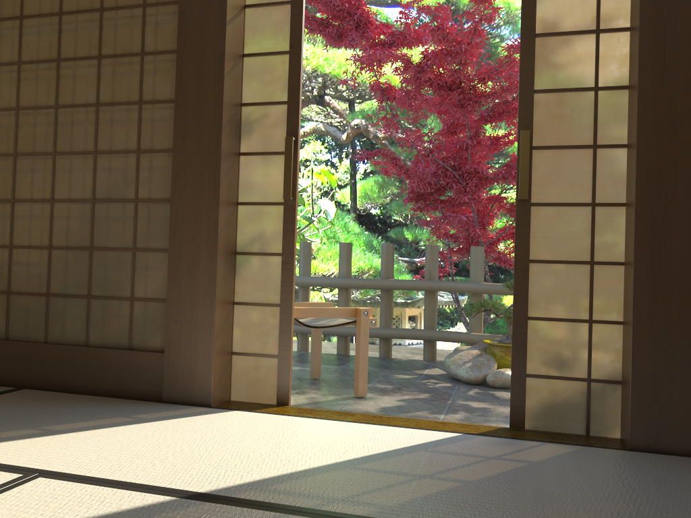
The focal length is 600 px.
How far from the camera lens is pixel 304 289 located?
18.4ft

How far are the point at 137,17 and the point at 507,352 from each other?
3.24 m

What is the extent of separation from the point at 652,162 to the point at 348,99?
277 inches

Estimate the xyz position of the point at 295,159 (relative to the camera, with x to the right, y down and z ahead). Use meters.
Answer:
(-0.25, -0.49, 2.92)

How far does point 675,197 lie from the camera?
2299 millimetres

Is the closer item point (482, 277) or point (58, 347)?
point (58, 347)

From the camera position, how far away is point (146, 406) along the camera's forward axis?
2736mm

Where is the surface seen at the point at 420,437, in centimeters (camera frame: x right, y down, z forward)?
(30, 71, 237)

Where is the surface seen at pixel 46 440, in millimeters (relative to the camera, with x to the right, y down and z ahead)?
(-1084, 656, 2167)

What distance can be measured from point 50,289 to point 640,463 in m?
2.86

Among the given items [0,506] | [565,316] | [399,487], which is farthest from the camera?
[565,316]

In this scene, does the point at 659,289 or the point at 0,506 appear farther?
the point at 659,289

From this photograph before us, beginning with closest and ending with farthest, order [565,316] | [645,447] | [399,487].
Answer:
1. [399,487]
2. [645,447]
3. [565,316]

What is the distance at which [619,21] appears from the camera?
256 centimetres

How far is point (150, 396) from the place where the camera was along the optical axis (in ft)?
9.60

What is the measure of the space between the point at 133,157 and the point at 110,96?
1.17ft

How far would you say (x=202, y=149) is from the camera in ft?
9.32

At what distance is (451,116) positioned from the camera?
595 centimetres

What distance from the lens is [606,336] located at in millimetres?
2537

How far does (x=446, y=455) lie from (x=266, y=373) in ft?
3.61

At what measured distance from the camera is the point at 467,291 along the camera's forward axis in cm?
512

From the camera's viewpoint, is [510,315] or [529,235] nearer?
[529,235]

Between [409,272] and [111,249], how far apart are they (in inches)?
244
